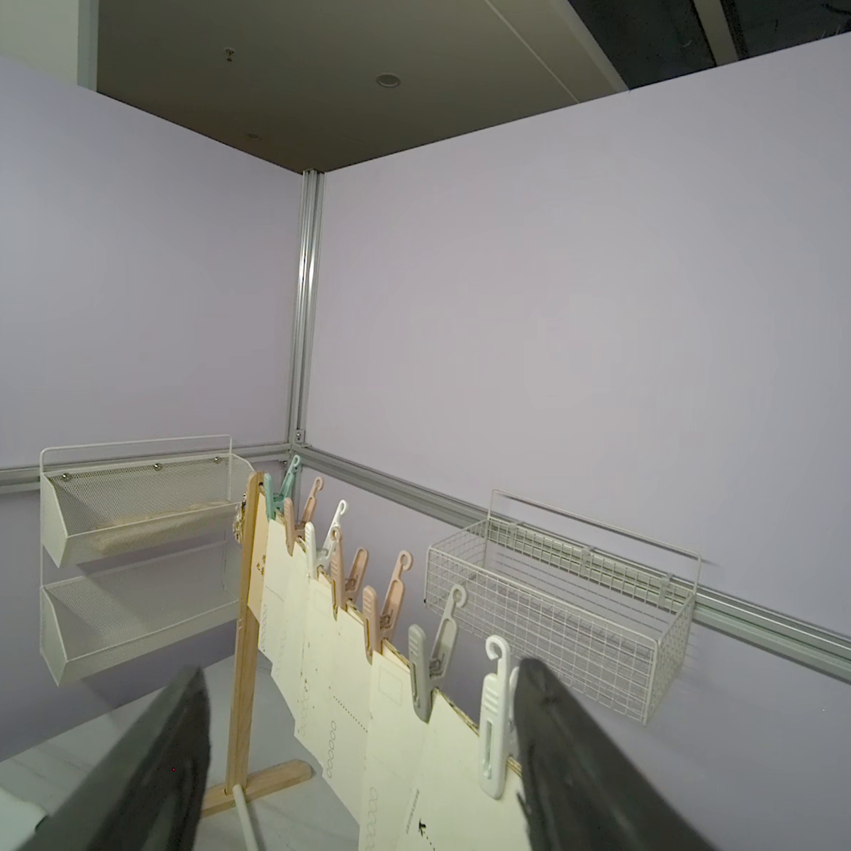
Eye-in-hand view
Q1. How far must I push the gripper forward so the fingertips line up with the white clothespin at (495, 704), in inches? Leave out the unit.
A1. 3.6

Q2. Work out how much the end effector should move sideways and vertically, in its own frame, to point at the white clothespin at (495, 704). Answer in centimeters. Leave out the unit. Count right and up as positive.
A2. [+6.7, -13.8]

